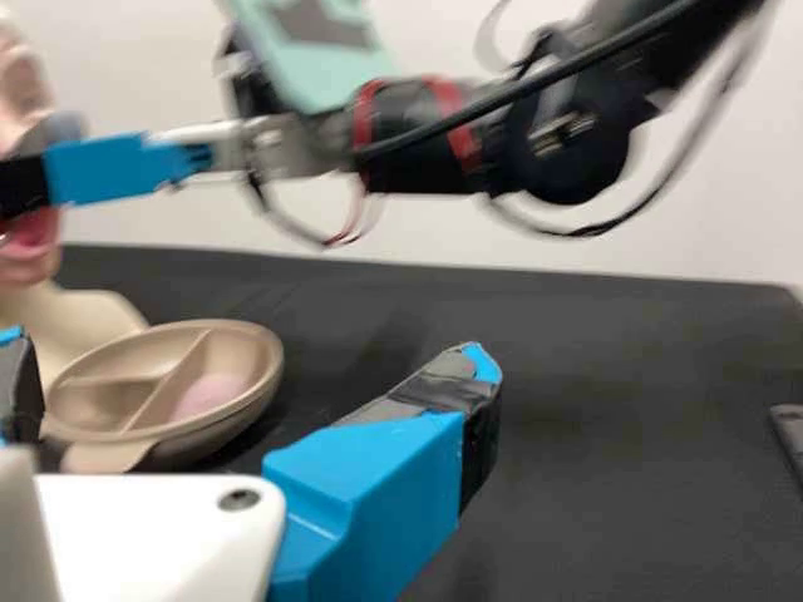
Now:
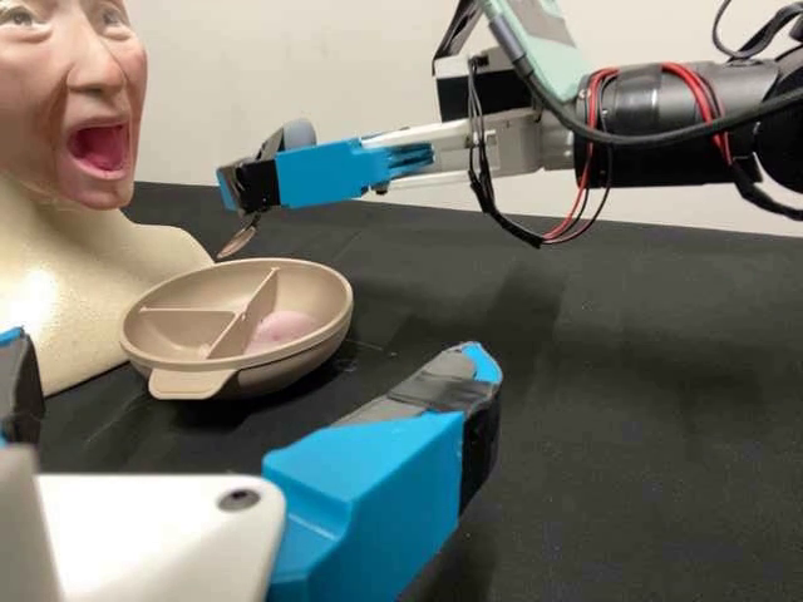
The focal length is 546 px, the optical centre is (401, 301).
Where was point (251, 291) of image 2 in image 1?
[179, 356]
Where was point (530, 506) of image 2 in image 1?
[442, 558]
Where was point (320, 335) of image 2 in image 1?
[246, 398]
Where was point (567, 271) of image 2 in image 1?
[489, 322]
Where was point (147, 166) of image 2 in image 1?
[82, 227]
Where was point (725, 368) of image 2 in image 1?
[625, 411]
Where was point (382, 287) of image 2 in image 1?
[313, 345]
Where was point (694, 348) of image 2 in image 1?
[598, 392]
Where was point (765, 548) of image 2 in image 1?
[653, 584]
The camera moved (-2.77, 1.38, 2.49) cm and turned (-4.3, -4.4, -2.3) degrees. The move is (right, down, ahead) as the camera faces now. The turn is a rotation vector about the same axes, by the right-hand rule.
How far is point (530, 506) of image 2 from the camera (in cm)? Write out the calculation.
Same point in image 1: (442, 558)
Lens distortion: small
With the camera's turn undone = (442, 558) rotated by (4.3, 4.4, 2.3) degrees = (473, 514)
Shift in x = 473 − 530 = -57 px
Pixels from centre = 473 − 401 = 72 px
Depth = (focal length × move right − pixels from centre × move ahead) / shift = (546 × (-2.77) − 72 × 2.49) / (-57) = (-1512.42 − 179.28) / (-57) = -1691.7 / (-57) = 29.7 cm
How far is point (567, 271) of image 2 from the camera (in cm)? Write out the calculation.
Same point in image 1: (489, 322)
Lens distortion: small
With the camera's turn undone = (489, 322) rotated by (4.3, 4.4, 2.3) degrees = (533, 285)
Shift in x = 533 − 567 = -34 px
Pixels from centre = 533 − 401 = 132 px
Depth = (focal length × move right − pixels from centre × move ahead) / shift = (546 × (-2.77) − 132 × 2.49) / (-34) = (-1512.42 − 328.68) / (-34) = -1841.1 / (-34) = 54.1 cm
